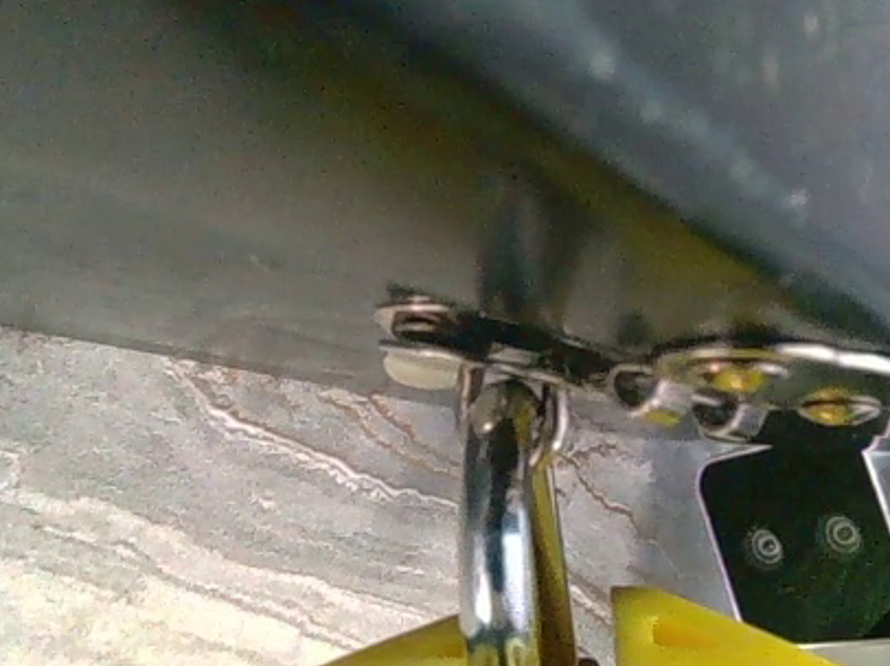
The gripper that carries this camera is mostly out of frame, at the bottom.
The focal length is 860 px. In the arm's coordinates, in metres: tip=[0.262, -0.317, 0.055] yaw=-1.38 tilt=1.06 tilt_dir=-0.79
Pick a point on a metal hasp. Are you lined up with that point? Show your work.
Metal hasp: at (516, 607)
Going straight down, the gripper lands at: (312, 584)
Gap right in the picture ≈ -0.027 m (as if seen from straight overhead; perspective puts the point's pixel right of the landing spot)
Gap up in the picture ≈ 0.011 m (as if seen from straight overhead; perspective puts the point's pixel below the landing spot)
Picture right, in the arm's axes = (cos(yaw), sin(yaw)) = (cos(-1.38), sin(-1.38)) = (0.190, -0.982)
Picture up, in the arm's axes = (-sin(yaw), cos(yaw)) = (0.982, 0.190)
Move = gap right * picture right + gap up * picture up = -0.027 * (0.190, -0.982) + 0.011 * (0.982, 0.190) = (0.006, 0.029) m
Target = tip + move = (0.262, -0.317) + (0.006, 0.029) = (0.268, -0.288) m
Distance to move = sqrt(0.006^2 + 0.029^2) = 0.030 m
Lined up (within 0.02 m)? 0.030 >= 0.02, so no
